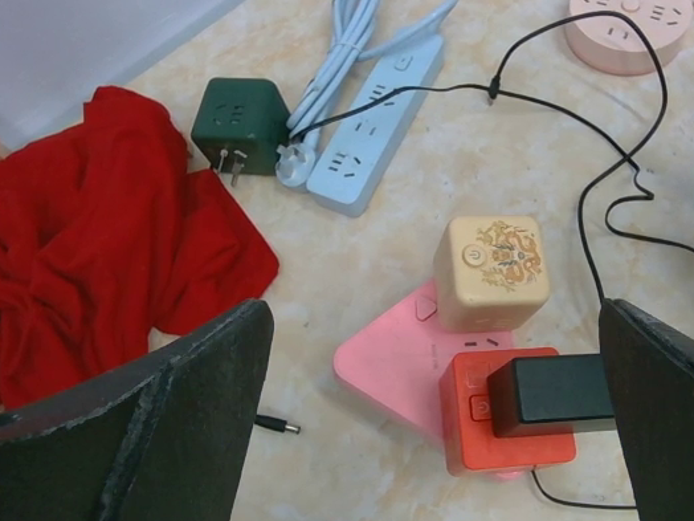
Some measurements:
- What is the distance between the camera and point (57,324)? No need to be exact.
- 40 centimetres from the camera.
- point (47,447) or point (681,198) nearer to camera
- Point (47,447).
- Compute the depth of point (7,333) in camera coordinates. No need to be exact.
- That's 40 centimetres.
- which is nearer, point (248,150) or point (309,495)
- Point (309,495), it seems.
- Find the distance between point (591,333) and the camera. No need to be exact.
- I'd say 38 centimetres.
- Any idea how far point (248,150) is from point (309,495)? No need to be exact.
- It's about 25 centimetres.
